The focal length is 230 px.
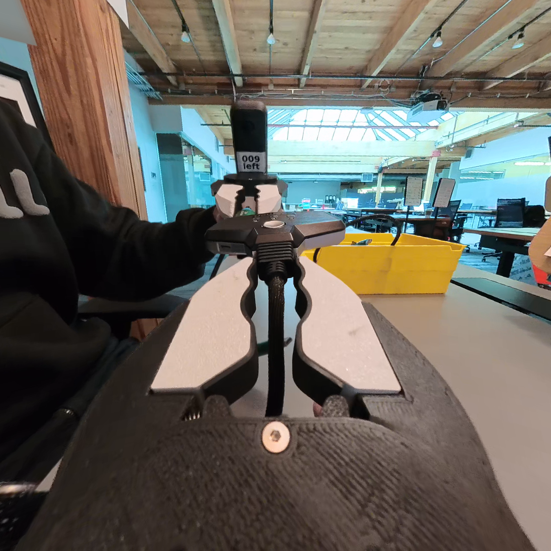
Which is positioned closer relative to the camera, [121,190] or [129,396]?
[129,396]

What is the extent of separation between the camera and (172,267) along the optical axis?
17.37 inches

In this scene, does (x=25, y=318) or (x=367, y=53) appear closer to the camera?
(x=25, y=318)

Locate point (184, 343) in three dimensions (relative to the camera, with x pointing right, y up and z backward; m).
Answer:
(-0.029, -0.022, -0.076)

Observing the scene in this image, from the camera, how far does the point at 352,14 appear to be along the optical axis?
317.1cm

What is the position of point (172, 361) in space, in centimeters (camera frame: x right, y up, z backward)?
(-3.1, -2.6, -7.0)

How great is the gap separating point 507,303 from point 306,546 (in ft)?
1.976

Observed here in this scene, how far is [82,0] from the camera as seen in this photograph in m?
0.602

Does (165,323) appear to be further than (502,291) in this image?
No

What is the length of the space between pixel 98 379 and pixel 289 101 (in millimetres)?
5770

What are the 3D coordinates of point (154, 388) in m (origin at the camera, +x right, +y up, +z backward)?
(-0.032, -0.030, -0.063)

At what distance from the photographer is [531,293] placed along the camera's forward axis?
48.3 centimetres

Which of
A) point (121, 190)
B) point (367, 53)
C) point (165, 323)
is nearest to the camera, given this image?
point (165, 323)

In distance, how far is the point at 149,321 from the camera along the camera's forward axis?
3.055 feet

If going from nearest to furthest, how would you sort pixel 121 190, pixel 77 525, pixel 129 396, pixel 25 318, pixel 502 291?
pixel 77 525, pixel 129 396, pixel 25 318, pixel 502 291, pixel 121 190

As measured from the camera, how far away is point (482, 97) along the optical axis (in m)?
4.666

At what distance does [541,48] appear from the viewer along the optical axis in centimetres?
364.9

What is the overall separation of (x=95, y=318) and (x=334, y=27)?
491.1 cm

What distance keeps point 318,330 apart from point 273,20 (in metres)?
4.885

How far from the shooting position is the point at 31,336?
0.263 meters

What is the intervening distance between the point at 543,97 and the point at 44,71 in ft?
25.719

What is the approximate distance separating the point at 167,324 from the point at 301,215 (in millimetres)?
127

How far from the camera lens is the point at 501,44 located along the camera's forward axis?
3673 millimetres
